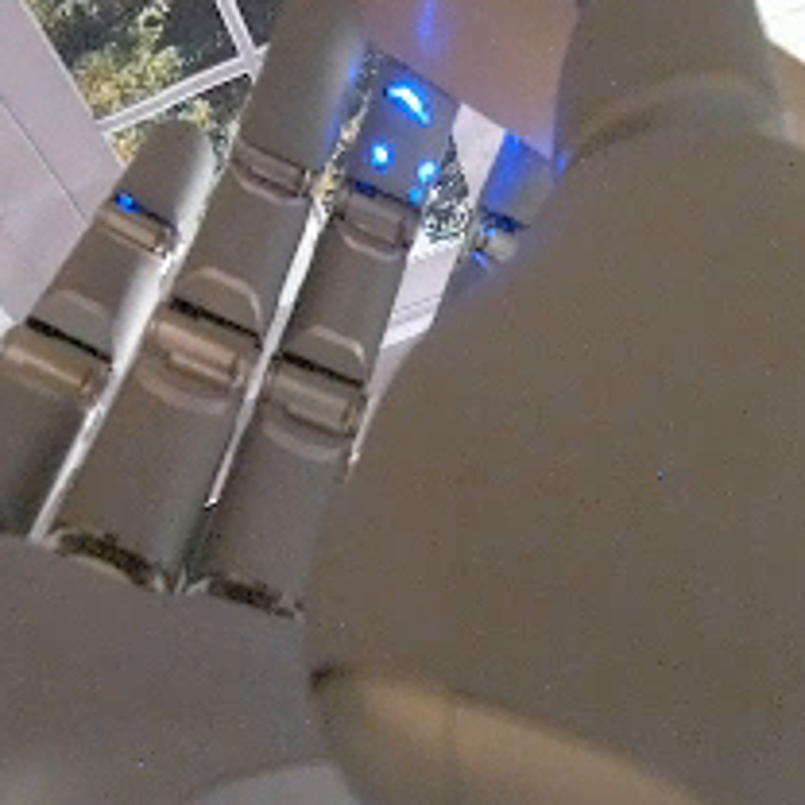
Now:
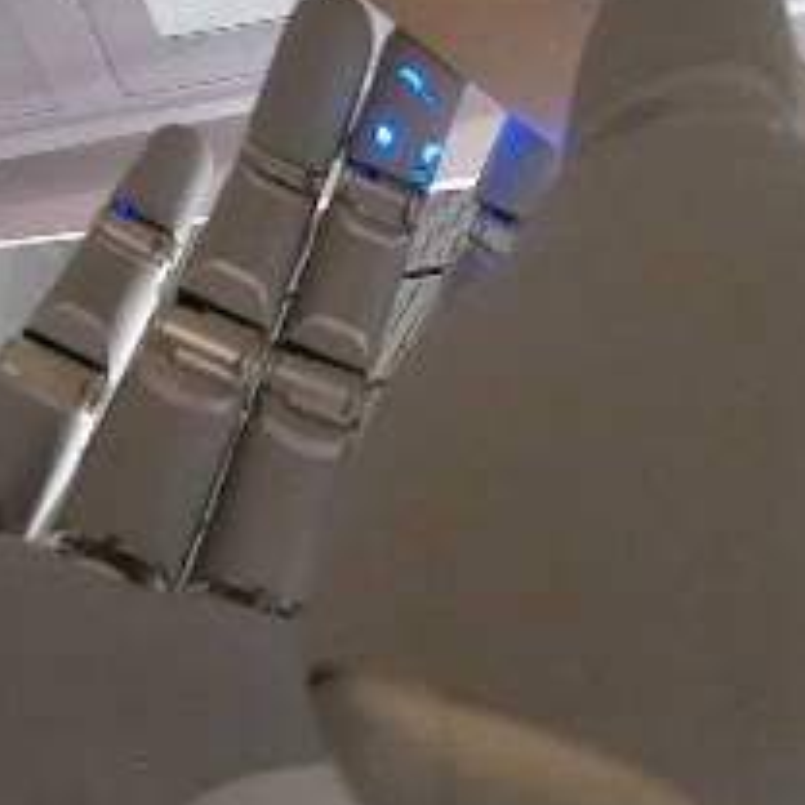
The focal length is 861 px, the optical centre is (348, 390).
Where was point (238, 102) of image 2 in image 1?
hidden
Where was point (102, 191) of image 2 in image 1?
hidden
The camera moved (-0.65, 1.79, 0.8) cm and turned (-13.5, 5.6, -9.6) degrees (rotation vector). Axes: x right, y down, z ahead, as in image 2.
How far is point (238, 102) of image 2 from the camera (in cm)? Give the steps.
Match in image 1: hidden, so can't triangulate
Estimated depth ≈ 74.0 cm
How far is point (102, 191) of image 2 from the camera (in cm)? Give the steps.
Match in image 1: hidden, so can't triangulate
Estimated depth ≈ 81.9 cm
